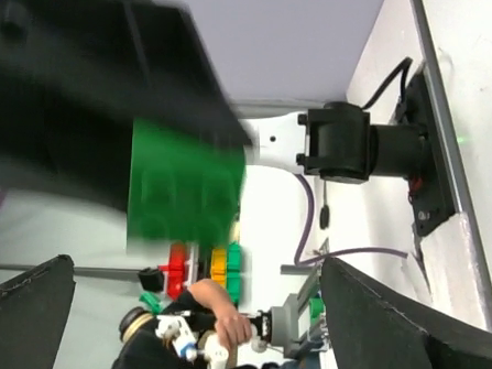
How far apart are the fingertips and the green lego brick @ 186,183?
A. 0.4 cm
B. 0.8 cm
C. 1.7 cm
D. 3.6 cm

D

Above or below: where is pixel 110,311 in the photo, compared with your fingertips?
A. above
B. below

B

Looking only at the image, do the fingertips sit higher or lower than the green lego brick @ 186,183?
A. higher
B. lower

B

